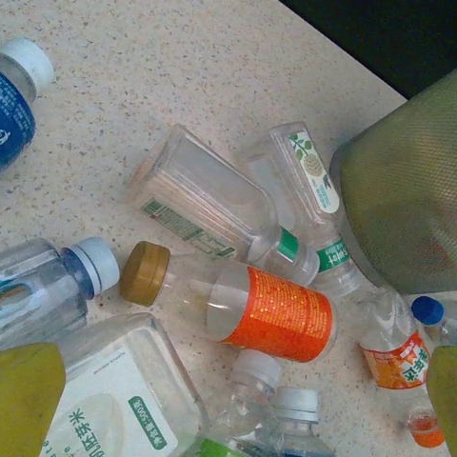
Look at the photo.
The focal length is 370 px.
The gold cap: still ahead of the fingertips after they advance 30 cm in the direction they face? Reply YES or NO. Answer: NO
So if I just push forward from here, do I pass within 5 cm of the gold cap? Reply YES or NO. Answer: NO
